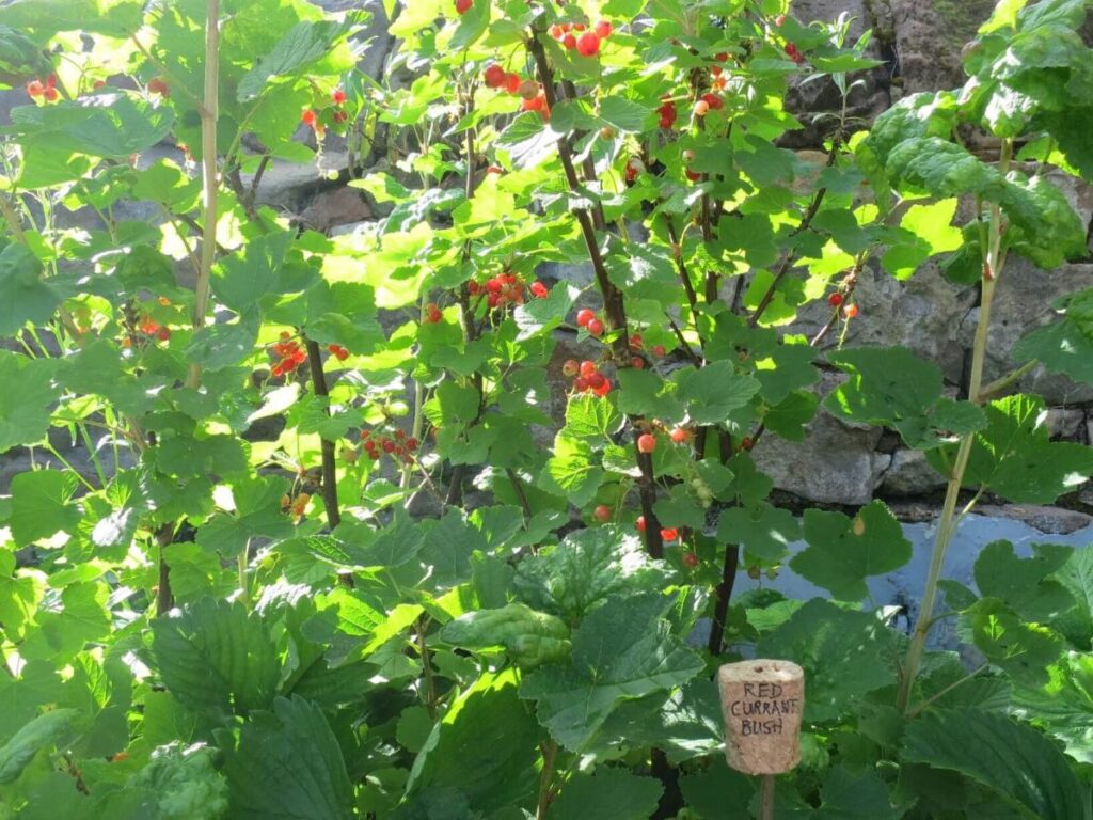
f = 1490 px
Physically, the cluster of red currants at column 506, row 289 is about 2 in in length.
distance from the berry stem at column 961, row 454 to the cluster of red currants at column 506, row 289 is roughly 13 in
